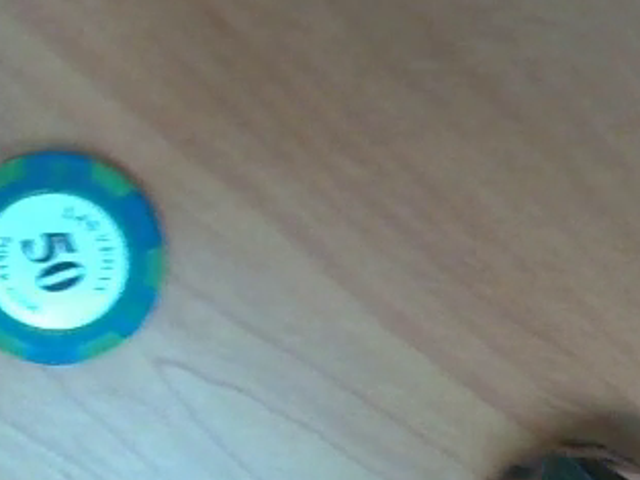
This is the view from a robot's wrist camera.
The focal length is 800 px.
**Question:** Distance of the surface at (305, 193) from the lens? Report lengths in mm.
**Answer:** 148 millimetres

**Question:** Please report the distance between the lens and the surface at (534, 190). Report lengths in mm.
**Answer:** 157 millimetres

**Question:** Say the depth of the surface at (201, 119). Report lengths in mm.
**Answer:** 142 millimetres

